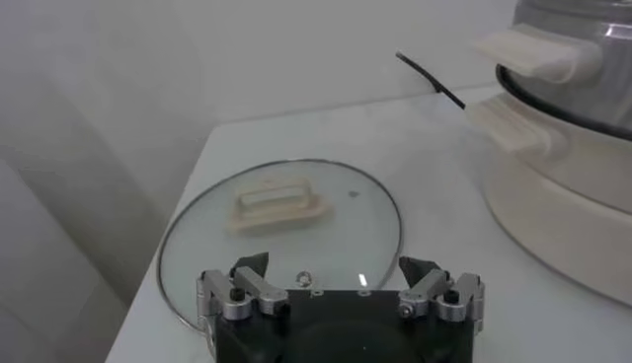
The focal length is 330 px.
Need the closer of the surface at (375, 179) and the surface at (83, 86) to the camera. Use a full sentence. Of the surface at (375, 179) and the surface at (83, 86), the lower depth value goes to the surface at (375, 179).
Figure out whether the surface at (180, 251) or the surface at (20, 332) is nearer the camera. Use a full sentence. In this photo, of the surface at (20, 332) and the surface at (180, 251), the one closer to the camera is the surface at (180, 251).
Let me know the depth of the surface at (315, 284). Roughly is fine. Use a full sentence. The range from the camera to the surface at (315, 284) is 316 millimetres.
Could you estimate how far the surface at (195, 51) is from the camera? Roughly is fine. Use a full sentence. The camera is separated from the surface at (195, 51) by 564 millimetres.
Check: the surface at (398, 233) nearer than 700 millimetres to camera? Yes.
